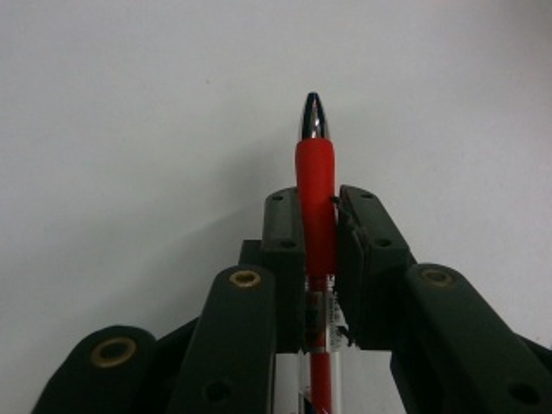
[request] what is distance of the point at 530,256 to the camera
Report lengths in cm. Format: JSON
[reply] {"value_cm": 13.5}
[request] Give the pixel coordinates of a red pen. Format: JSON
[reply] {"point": [314, 183]}
